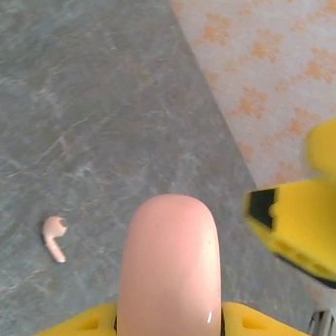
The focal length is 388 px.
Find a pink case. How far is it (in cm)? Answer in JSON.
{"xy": [168, 282], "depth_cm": 6.8}
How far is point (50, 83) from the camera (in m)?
0.34
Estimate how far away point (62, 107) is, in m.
0.34
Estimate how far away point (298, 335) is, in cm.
7.3
